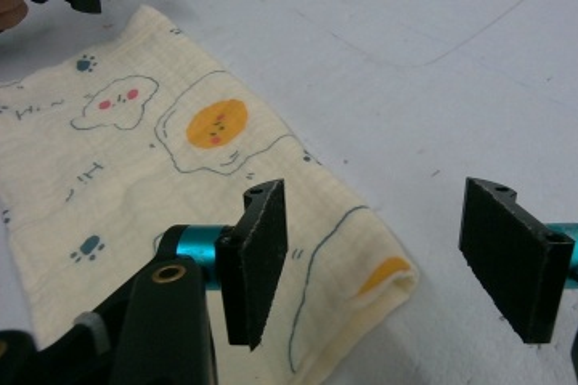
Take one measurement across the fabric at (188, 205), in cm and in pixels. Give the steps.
Real span ≈ 13.8 cm
Edge pixels: (54, 340), (277, 117)
Span in pixels = √((277 - 54)² + (340 - 117)²) = 315 px
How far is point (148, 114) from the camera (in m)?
0.220
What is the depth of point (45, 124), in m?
0.234
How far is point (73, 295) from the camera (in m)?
0.158
